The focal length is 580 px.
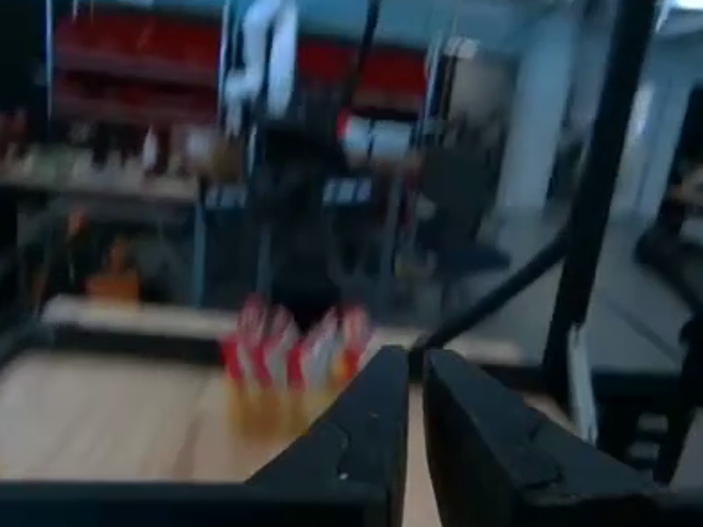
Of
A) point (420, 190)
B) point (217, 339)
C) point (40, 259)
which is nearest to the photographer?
point (217, 339)

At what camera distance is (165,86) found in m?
3.819

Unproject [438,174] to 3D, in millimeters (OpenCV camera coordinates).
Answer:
(514, -519, 3415)

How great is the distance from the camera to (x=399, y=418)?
0.247 ft

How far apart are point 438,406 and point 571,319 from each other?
0.754 meters

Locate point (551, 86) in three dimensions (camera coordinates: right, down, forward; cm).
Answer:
(154.9, -136.3, 445.7)

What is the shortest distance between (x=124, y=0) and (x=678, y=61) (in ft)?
13.270

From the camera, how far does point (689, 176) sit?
14.459 feet

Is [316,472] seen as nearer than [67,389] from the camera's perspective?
Yes

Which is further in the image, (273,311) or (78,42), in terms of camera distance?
(78,42)

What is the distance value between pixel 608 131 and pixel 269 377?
49.9cm

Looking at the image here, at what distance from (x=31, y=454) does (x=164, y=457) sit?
0.123 metres

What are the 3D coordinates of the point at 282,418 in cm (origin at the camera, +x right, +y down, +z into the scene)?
(-7.5, 17.1, 63.8)

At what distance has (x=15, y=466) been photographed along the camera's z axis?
0.542m

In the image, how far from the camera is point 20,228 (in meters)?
2.858

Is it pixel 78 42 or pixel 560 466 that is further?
pixel 78 42

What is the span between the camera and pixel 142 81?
378.7 centimetres

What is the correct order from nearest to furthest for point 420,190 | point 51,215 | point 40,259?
point 40,259 < point 51,215 < point 420,190

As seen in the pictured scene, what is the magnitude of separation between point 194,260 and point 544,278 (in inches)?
103.82

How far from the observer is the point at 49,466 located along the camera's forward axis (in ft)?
1.796

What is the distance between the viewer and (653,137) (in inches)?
179.05

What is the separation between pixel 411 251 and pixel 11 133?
87.37 inches

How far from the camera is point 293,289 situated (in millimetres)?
736
